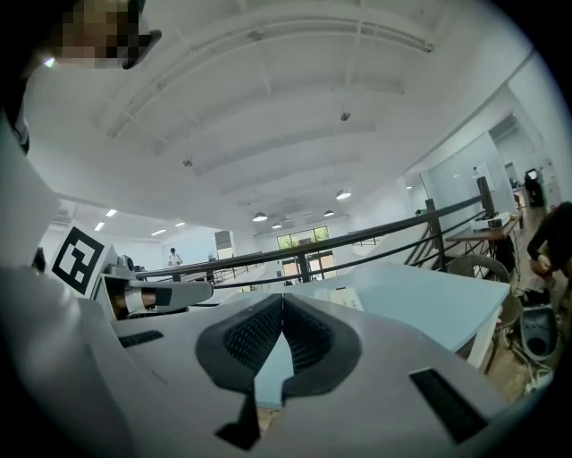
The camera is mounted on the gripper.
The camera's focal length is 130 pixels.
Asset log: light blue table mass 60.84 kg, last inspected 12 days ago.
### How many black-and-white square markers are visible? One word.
One

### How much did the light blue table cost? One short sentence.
I can't tell its price from the photo.

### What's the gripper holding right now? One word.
Nothing

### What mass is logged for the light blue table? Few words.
60.84 kg

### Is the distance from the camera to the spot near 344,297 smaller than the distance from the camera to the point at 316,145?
Yep.

